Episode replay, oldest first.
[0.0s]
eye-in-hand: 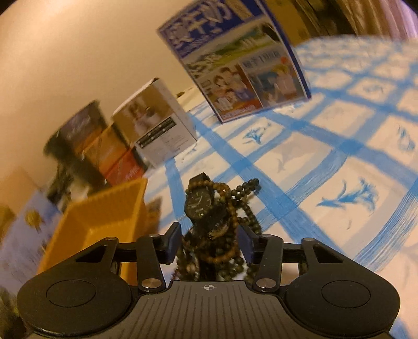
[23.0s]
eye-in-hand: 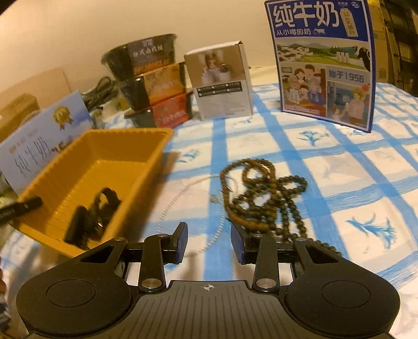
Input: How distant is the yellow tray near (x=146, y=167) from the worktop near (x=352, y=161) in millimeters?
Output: about 303 millimetres
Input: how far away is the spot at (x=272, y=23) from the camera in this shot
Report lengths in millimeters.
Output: about 303 millimetres
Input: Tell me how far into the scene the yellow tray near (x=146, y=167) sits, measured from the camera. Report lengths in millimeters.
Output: about 255 millimetres
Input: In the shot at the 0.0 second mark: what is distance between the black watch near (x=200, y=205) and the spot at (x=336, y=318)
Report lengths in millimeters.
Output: about 217 millimetres
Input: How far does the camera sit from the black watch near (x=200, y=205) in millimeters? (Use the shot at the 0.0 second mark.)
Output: about 247 millimetres
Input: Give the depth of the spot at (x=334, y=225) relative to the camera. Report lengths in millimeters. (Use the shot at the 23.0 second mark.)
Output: about 171 millimetres
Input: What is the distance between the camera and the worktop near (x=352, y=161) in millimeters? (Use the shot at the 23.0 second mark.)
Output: about 237 millimetres
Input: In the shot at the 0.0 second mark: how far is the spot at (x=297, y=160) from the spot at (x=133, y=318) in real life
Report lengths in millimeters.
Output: about 245 millimetres
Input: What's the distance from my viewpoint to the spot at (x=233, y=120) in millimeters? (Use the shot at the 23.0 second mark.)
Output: about 442 millimetres
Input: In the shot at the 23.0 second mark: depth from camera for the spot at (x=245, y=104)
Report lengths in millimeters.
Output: about 437 millimetres
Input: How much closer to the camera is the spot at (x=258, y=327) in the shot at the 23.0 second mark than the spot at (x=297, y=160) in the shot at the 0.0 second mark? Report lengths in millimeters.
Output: 196 millimetres
